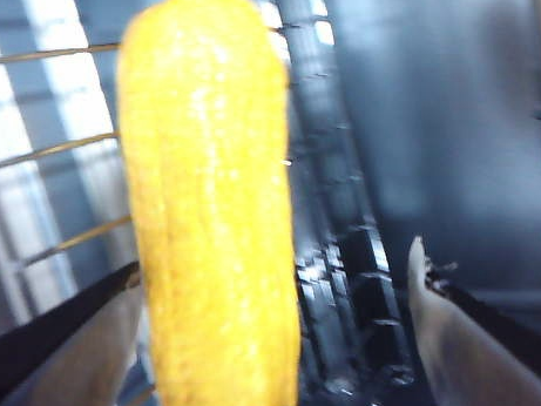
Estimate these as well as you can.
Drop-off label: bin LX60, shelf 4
### Need to know if point (9,380) is further from the camera than point (211,205).
no

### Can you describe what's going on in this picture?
A yellow object that looks like an ear of corn lies between the two fingers of a gripper. There are metal wires, like those of a rack, on the left and a dark, shiny surface on the right. The picture is a little blurry and has bright reflections.

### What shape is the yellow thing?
It is long and roughly cylindrical, with a rounded end.

### Is the corn seen at (207,189) farther from the camera than point (75,306), or is it the other way around? Reply in plain English.
The corn seen at (207,189) is the more distant one.

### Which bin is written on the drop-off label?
The label says bin LX60.

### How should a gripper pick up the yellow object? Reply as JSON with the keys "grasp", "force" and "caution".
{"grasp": "close the fingers on its two long sides, near the middle", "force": "gentle but firm", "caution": "avoid catching the wires beside it"}

